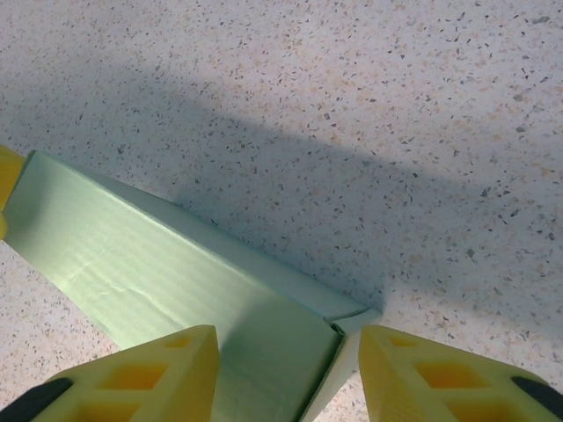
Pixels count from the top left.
The distance from the camera to point (262, 107) exceeds that to point (465, 373) by 16.4 cm.
Measured point to point, point (262, 107) and point (10, 261) are 25.8 cm apart.
As far as I can tell, point (141, 77) is 28.1 cm from the camera.
The extra depth of point (220, 63) over point (94, 287) is 13.2 cm.
